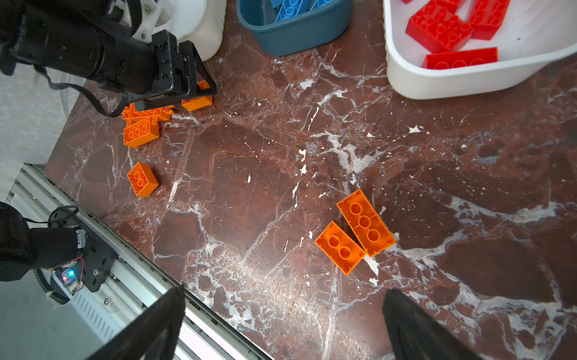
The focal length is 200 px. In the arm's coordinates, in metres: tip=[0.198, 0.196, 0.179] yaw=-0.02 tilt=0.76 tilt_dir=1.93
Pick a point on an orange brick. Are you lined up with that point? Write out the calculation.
Orange brick: at (367, 225)
Going straight down, the gripper lands at: (324, 256)
Error right in the picture ≈ 0.051 m
Error up in the picture ≈ 0.033 m
Picture right, in the arm's axes = (cos(yaw), sin(yaw)) = (cos(-0.02), sin(-0.02)) = (1.000, -0.020)
Picture up, in the arm's axes = (-sin(yaw), cos(yaw)) = (0.020, 1.000)
Move = error right * picture right + error up * picture up = 0.051 * (1.000, -0.020) + 0.033 * (0.020, 1.000) = (0.052, 0.032) m
Target = tip + move = (0.198, 0.196) + (0.052, 0.032) = (0.250, 0.228) m
Distance to move = sqrt(0.052^2 + 0.032^2) = 0.061 m
Lined up (within 0.02 m)? 0.061 >= 0.02, so no
